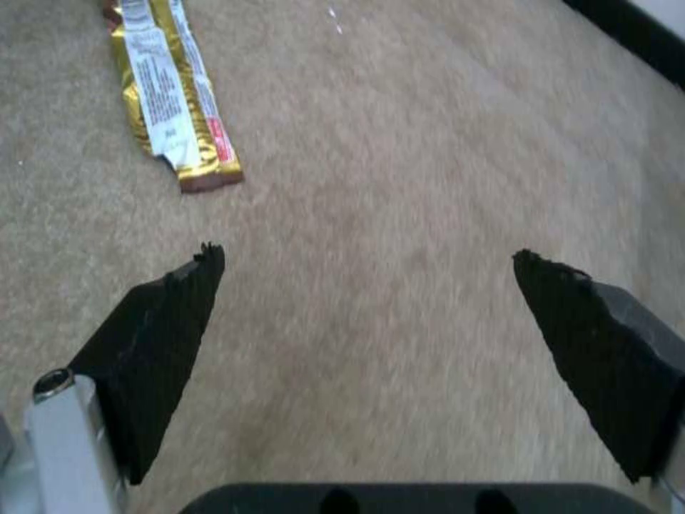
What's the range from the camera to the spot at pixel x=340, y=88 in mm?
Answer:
About 385 mm
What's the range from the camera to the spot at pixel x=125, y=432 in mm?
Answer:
About 69 mm
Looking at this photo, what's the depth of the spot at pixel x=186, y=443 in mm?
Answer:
About 202 mm
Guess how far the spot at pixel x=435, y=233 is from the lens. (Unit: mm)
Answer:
About 329 mm
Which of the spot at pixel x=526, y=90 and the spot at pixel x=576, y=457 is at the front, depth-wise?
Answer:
The spot at pixel x=576, y=457
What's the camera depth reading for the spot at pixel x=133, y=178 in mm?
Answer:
About 269 mm
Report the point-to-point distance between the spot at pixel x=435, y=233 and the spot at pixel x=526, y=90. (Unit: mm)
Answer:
About 300 mm
